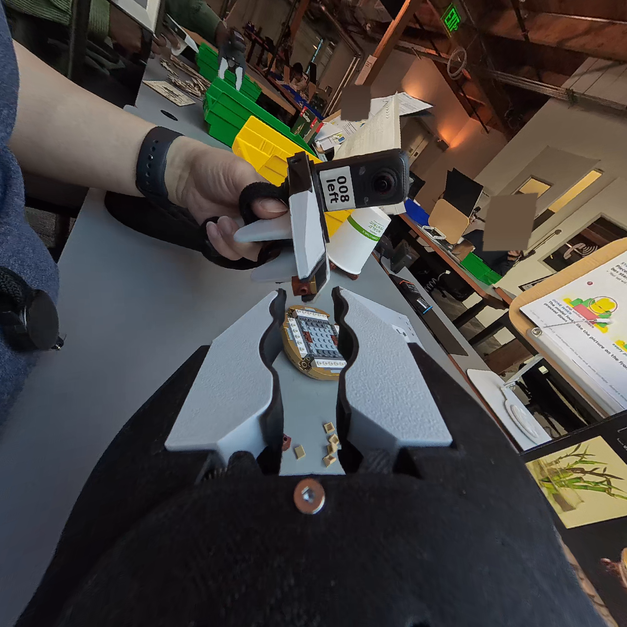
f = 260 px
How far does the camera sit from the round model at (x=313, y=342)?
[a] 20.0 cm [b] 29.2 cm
[b]

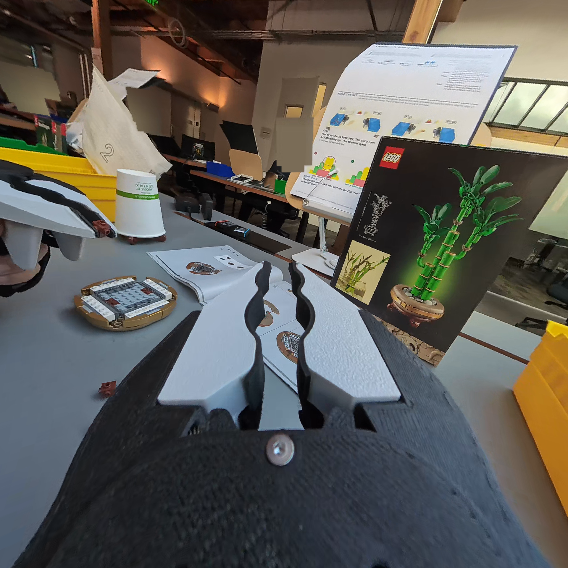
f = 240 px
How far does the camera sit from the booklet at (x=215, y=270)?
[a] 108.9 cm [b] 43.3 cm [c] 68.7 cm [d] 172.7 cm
[b]

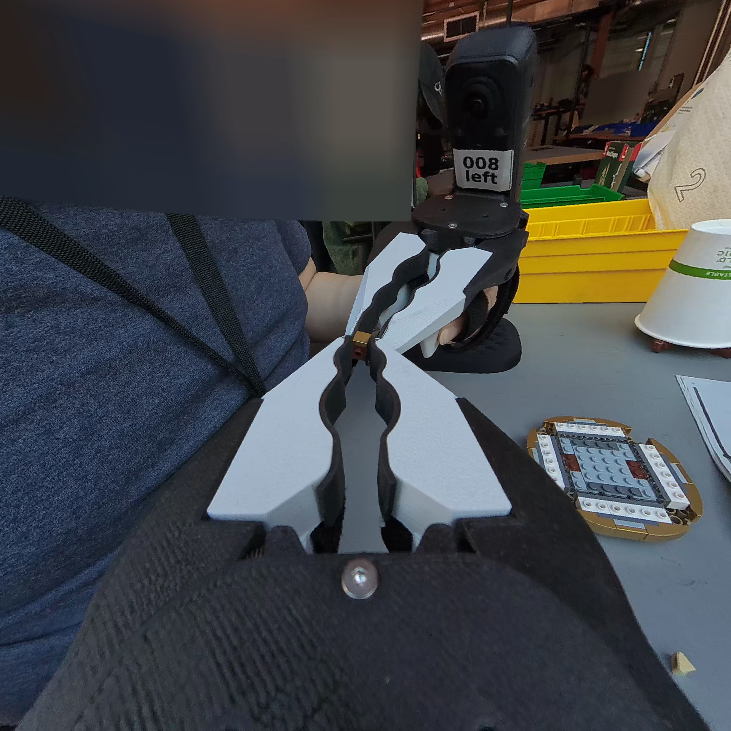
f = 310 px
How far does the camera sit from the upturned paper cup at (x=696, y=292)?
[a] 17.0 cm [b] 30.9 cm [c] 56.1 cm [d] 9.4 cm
[b]

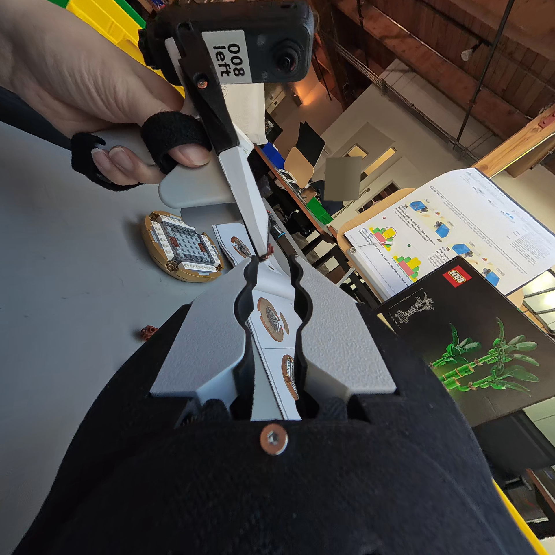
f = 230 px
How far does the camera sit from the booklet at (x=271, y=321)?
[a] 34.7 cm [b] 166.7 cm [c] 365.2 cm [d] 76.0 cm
[a]

